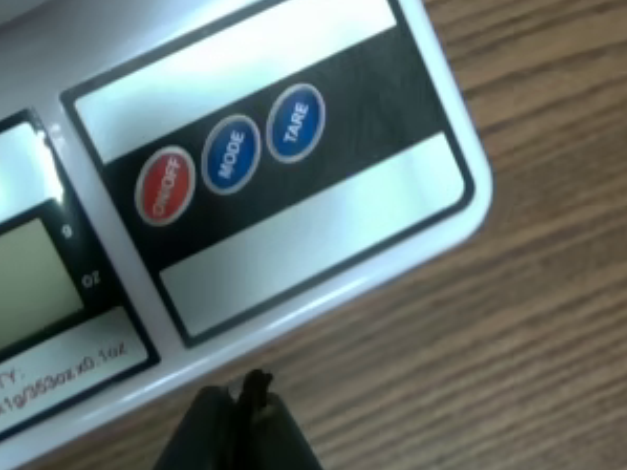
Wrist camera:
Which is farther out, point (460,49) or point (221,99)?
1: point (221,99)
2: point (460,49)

2

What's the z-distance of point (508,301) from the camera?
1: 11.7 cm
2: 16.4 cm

2

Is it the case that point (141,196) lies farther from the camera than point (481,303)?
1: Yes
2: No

2

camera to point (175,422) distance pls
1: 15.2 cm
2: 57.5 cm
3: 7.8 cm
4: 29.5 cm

1

